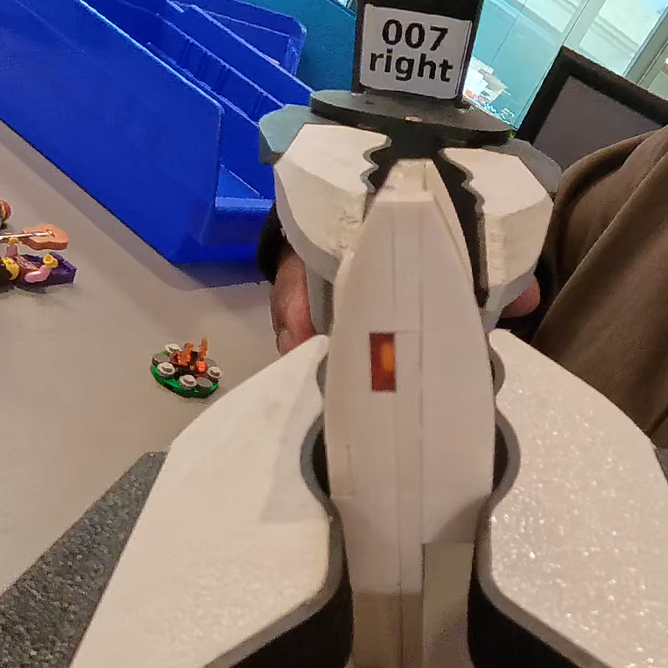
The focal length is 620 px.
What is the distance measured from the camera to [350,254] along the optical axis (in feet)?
0.263

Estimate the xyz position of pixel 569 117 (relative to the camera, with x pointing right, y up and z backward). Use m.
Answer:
(0.315, 0.284, -0.814)

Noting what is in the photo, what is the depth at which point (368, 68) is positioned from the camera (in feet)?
0.814

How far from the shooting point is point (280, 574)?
7.3 centimetres

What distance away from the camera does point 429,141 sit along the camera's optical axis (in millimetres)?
213

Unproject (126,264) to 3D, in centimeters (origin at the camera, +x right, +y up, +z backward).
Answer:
(-11.7, 3.8, -38.1)

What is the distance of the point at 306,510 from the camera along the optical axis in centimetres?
8.2

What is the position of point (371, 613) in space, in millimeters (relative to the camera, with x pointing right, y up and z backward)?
(6, -41, -88)

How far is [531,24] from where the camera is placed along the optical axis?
4937 millimetres

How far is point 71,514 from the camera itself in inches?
8.67

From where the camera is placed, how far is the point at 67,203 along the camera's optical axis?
0.409 m

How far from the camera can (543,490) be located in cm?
8.1
